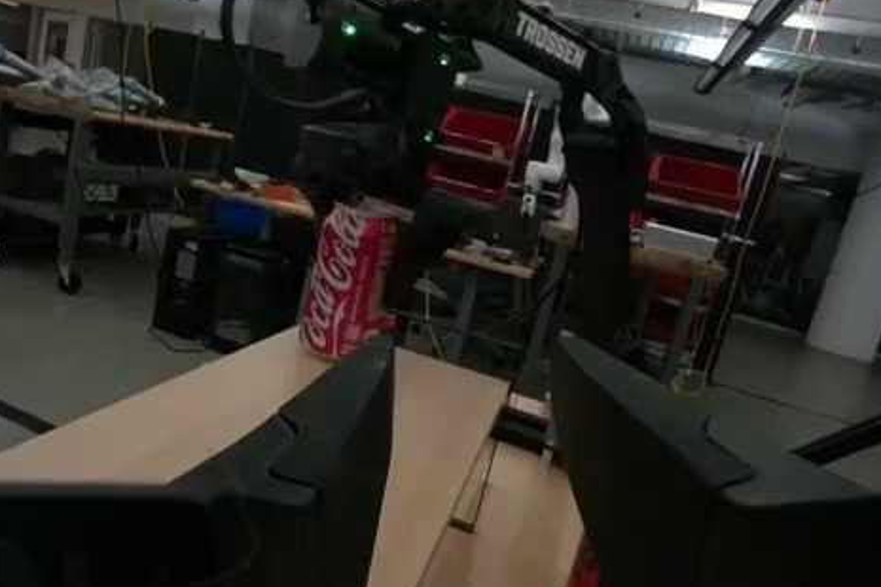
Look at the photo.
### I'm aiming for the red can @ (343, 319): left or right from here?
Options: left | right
left

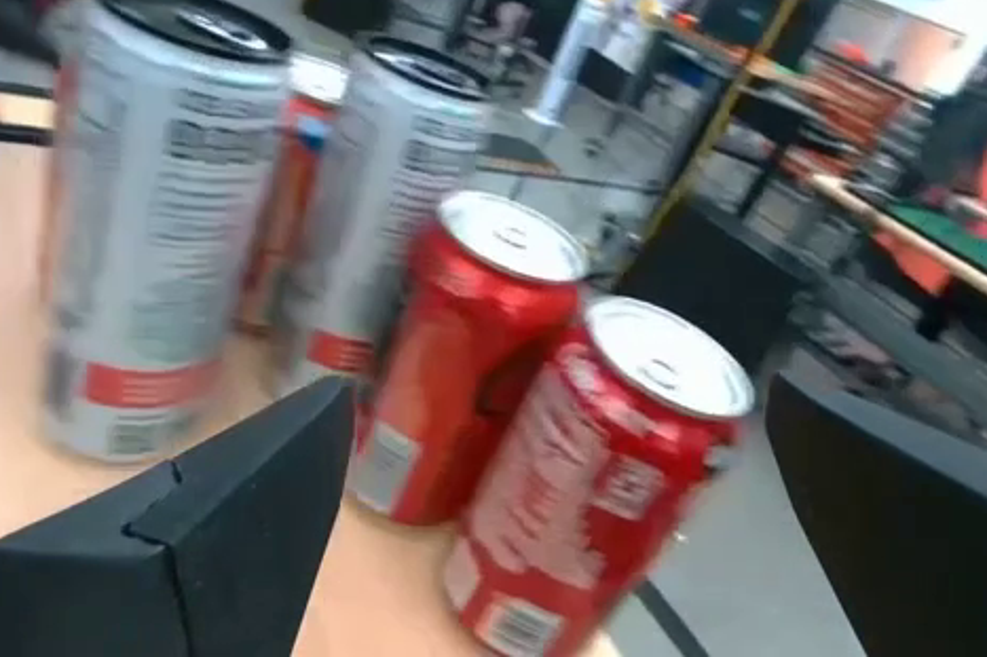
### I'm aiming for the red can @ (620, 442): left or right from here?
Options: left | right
right

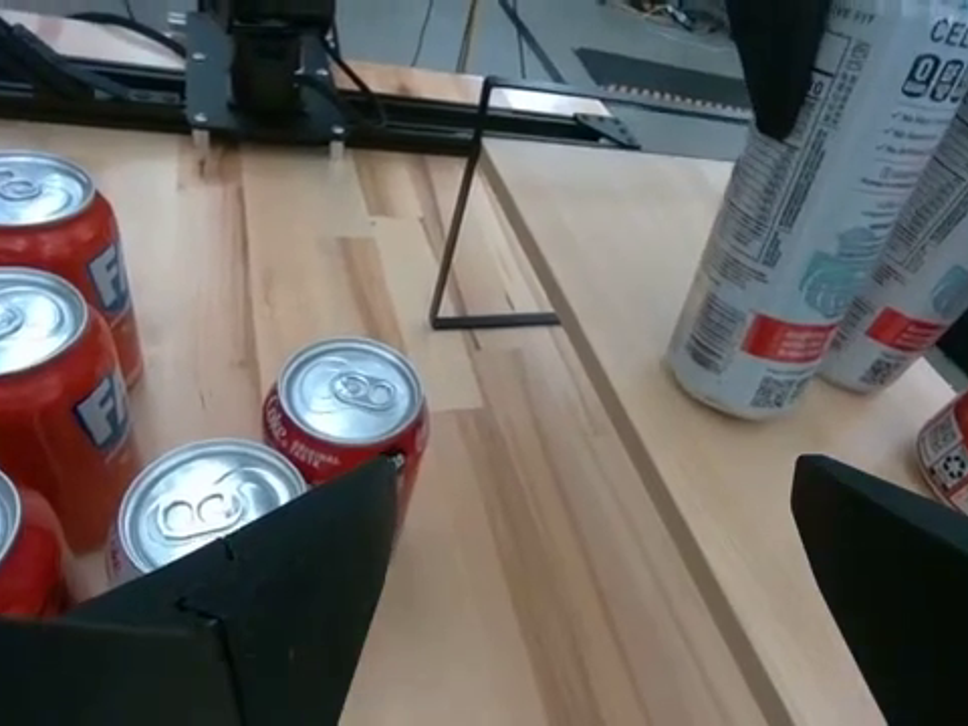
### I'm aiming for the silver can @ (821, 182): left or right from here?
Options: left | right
right

